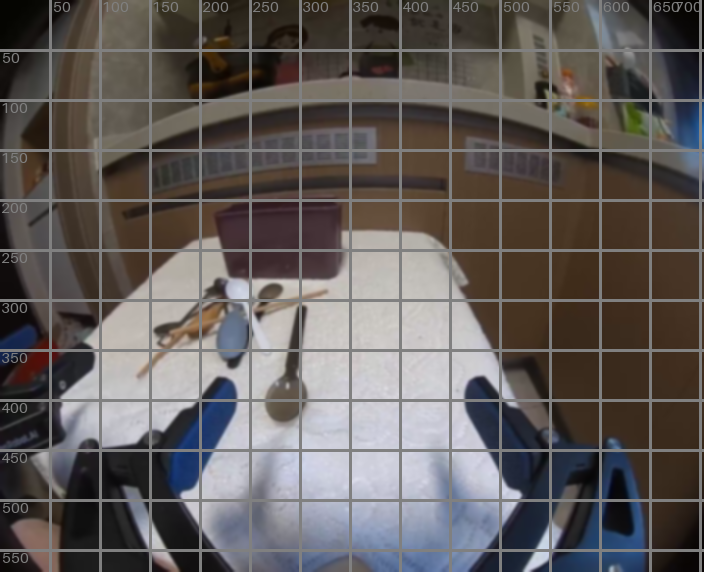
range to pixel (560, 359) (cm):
63
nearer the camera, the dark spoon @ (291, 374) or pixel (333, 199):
dark spoon @ (291, 374)
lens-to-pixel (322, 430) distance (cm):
18
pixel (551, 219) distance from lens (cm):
53
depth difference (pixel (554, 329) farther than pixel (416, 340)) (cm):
39
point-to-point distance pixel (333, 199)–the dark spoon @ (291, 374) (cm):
27
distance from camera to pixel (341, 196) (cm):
55
